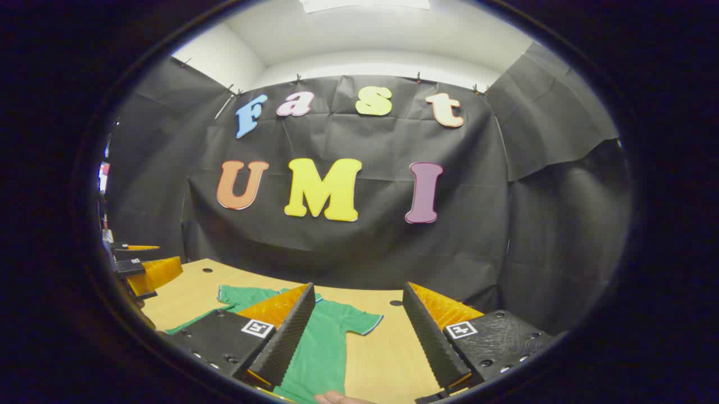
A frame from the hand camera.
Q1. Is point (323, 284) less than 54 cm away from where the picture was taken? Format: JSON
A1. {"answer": false}

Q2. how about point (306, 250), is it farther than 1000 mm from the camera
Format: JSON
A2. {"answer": false}

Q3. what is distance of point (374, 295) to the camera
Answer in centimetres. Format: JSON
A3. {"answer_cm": 67}

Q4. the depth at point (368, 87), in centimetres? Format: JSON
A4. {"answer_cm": 81}

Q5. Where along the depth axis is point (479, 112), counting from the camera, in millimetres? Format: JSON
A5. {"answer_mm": 725}

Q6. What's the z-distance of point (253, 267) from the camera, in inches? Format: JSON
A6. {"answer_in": 29}

